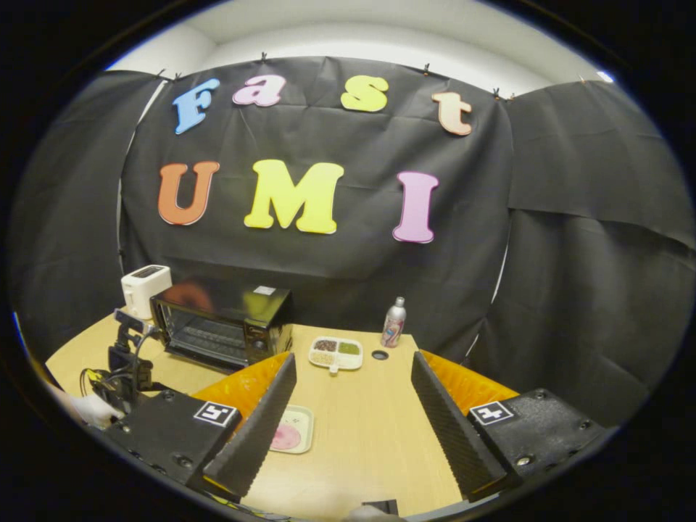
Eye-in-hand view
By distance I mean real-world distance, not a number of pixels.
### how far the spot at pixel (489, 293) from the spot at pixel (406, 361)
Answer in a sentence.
The distance separating the spot at pixel (489, 293) and the spot at pixel (406, 361) is roughly 49.6 cm.

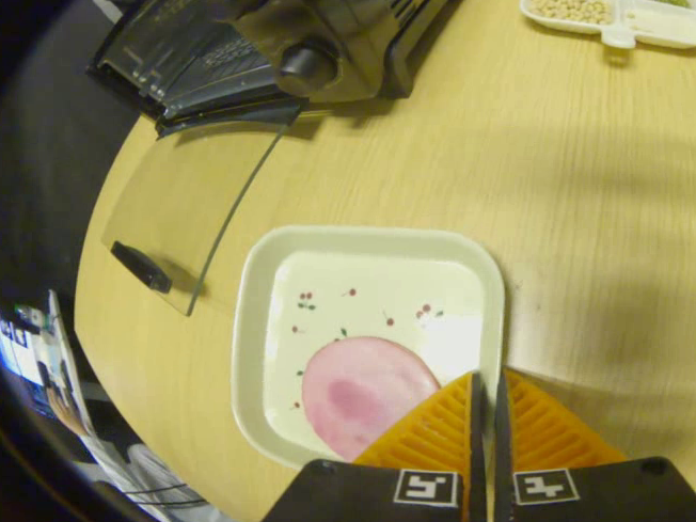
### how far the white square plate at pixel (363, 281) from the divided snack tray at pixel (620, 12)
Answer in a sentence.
The distance separating the white square plate at pixel (363, 281) and the divided snack tray at pixel (620, 12) is roughly 27.7 cm.

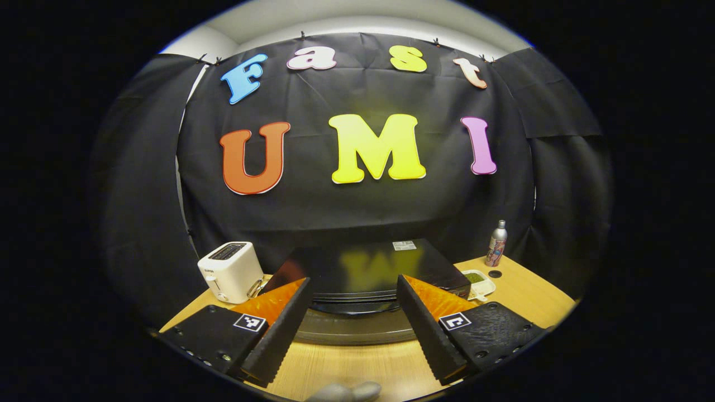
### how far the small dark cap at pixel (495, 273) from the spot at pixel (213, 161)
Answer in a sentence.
The distance separating the small dark cap at pixel (495, 273) and the spot at pixel (213, 161) is roughly 114.2 cm.

